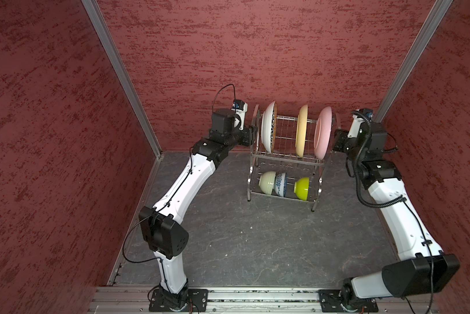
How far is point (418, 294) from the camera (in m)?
0.443
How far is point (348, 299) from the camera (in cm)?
67.5
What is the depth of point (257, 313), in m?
0.737
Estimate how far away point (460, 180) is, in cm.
66.6
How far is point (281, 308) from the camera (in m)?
0.744
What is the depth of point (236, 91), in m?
0.961
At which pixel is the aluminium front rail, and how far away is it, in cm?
(229, 309), 74.5 cm
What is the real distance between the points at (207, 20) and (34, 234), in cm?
84.1
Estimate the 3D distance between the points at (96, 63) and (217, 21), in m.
0.467
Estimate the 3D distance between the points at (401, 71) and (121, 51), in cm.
115.8
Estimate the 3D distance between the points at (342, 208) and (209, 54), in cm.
90.0
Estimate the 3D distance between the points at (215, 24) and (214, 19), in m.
0.016
